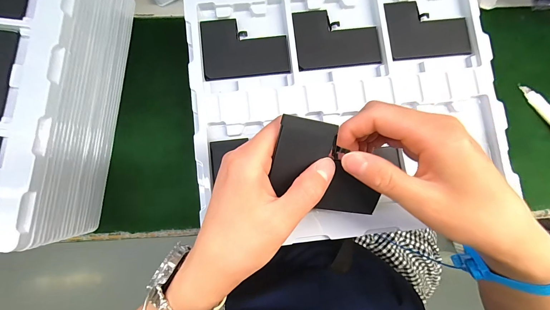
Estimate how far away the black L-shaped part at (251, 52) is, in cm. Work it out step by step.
Edges: (201, 49), (288, 49)
True size ≈ 9.2 cm
Apparent size = 288 - 201 = 87 px
Focal length ≈ 270 px
Distance = focal length * true size / apparent size = 270 * 9.2 / 87 = 28.6 cm
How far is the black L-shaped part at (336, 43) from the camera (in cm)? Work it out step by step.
Edges: (294, 39), (378, 39)
True size ≈ 9.1 cm
Apparent size = 378 - 294 = 84 px
Distance = focal length * true size / apparent size = 270 * 9.1 / 84 = 29.2 cm
